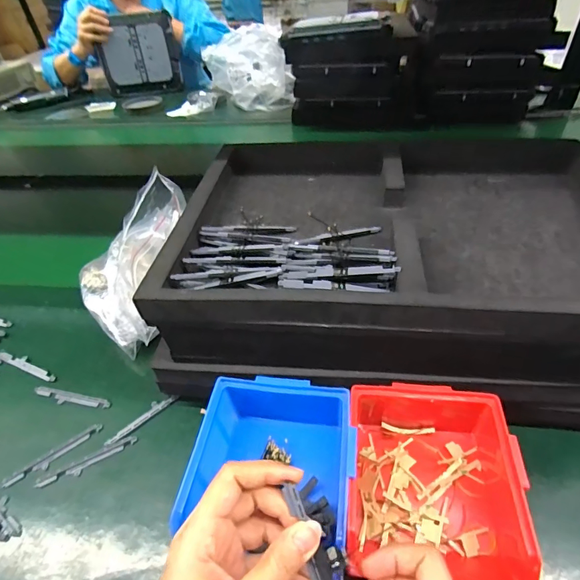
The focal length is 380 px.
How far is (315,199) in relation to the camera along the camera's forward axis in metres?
0.430

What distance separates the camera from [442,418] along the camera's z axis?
0.356 metres

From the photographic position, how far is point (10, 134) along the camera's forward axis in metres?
1.175

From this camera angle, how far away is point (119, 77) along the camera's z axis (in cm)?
119.8

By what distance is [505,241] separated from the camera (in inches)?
13.87

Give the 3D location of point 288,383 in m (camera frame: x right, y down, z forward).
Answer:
(-0.001, 0.084, 0.341)

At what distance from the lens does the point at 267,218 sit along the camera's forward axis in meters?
0.414

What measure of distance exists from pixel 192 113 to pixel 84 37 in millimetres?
412

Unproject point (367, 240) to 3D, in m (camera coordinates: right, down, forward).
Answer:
(0.076, -0.049, 0.372)

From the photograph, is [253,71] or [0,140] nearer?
[253,71]

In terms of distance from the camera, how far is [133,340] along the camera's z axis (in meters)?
0.436

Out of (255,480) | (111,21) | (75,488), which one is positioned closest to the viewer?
(255,480)

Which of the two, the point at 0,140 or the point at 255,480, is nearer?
the point at 255,480

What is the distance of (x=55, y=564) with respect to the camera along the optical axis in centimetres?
30.8

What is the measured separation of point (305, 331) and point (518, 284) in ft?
0.586

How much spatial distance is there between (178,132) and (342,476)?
130.1 centimetres

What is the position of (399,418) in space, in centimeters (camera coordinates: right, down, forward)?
(10.7, 12.5, 36.7)

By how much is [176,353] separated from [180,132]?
1167mm

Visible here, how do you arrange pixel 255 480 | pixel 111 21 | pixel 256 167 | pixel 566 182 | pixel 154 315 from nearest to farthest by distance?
pixel 255 480 → pixel 154 315 → pixel 566 182 → pixel 256 167 → pixel 111 21

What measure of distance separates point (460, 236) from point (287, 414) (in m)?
0.239

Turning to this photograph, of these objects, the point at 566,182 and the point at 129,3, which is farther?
the point at 129,3

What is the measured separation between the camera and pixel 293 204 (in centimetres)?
42.6

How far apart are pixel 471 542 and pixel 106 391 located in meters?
0.376
